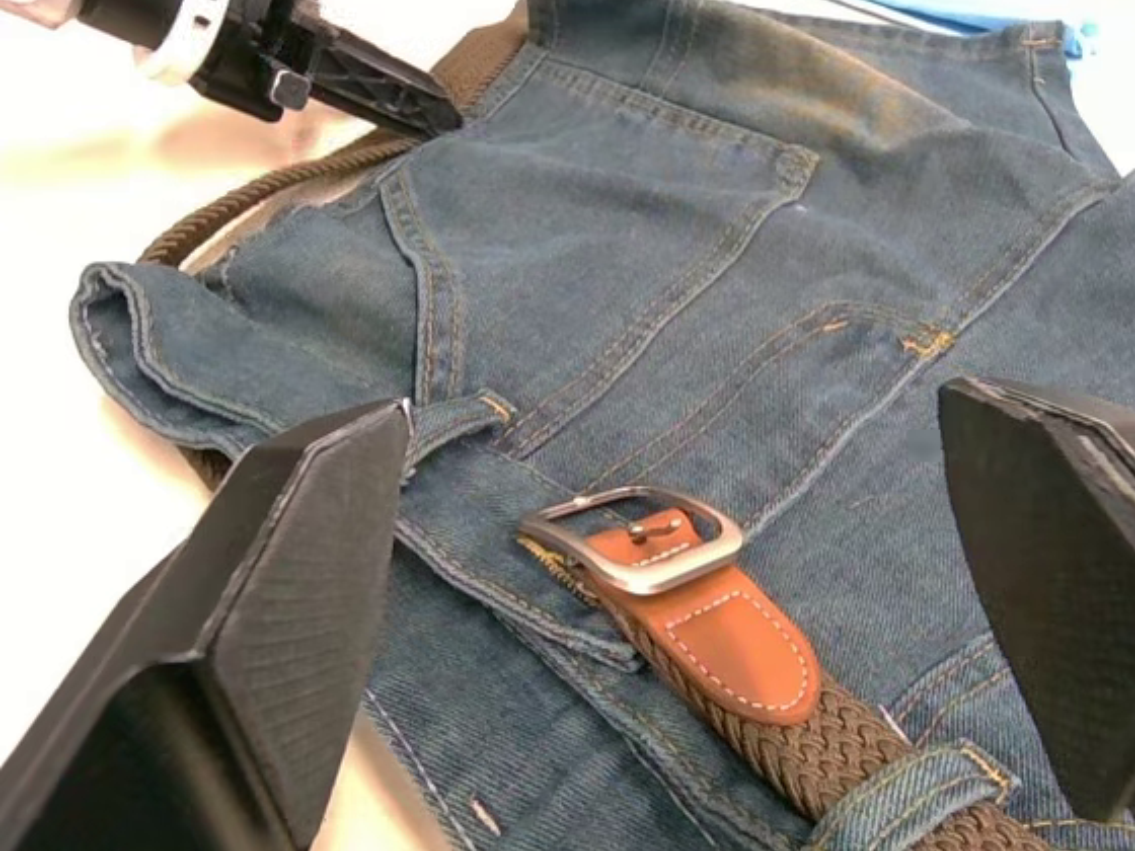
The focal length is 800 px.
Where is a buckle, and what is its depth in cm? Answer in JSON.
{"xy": [641, 580], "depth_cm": 16.8}
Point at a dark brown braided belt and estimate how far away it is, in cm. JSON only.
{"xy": [817, 742], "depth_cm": 15.0}
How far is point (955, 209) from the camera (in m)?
0.303
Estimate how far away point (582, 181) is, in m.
0.316
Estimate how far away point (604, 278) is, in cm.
27.7
